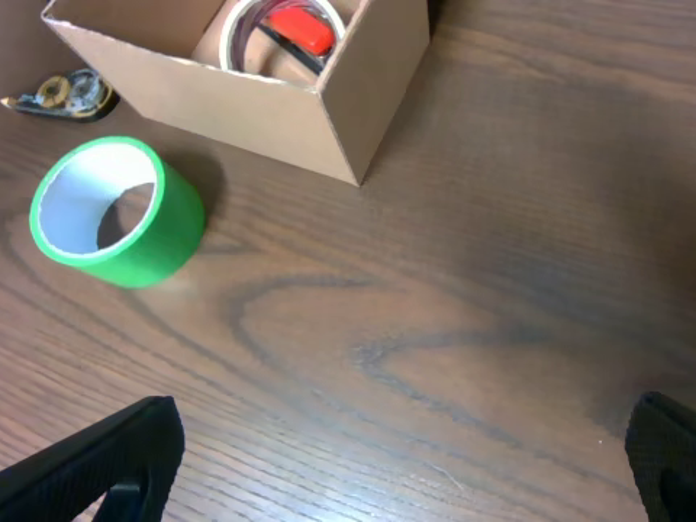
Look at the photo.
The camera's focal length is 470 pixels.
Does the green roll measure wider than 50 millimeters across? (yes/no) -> yes
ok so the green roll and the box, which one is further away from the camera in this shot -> the green roll
